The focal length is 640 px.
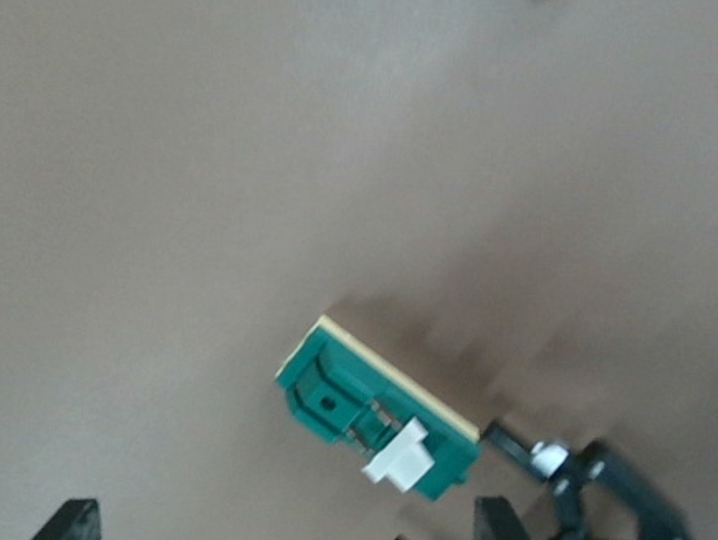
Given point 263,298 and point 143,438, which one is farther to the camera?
point 143,438

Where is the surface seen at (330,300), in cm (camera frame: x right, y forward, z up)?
(-1.7, 37.8, -1.8)

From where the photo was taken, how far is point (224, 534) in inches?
16.84

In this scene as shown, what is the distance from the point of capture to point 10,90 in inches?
14.61

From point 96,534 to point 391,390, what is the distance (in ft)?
0.735

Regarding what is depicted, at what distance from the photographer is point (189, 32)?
351 mm

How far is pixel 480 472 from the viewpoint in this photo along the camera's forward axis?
1.294 ft

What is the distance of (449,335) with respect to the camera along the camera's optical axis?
14.77 inches

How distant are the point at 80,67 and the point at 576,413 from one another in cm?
35.2

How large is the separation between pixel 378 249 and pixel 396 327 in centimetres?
4.8

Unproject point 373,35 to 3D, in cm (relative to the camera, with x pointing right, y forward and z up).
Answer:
(0.7, 34.1, 12.4)

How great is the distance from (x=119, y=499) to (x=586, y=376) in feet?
1.040

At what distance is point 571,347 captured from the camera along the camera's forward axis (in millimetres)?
369

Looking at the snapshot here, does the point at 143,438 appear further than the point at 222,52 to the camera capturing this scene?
Yes

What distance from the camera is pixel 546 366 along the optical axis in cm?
37.3

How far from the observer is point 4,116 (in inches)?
14.76

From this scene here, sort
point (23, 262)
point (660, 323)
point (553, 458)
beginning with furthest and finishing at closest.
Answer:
1. point (23, 262)
2. point (660, 323)
3. point (553, 458)

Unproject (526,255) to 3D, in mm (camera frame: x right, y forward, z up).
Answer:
(93, 359, 8)

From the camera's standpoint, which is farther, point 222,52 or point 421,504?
point 421,504

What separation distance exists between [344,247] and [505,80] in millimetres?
124

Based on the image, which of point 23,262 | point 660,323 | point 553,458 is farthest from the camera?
point 23,262

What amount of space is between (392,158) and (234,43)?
10.7 centimetres

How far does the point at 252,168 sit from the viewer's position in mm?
365
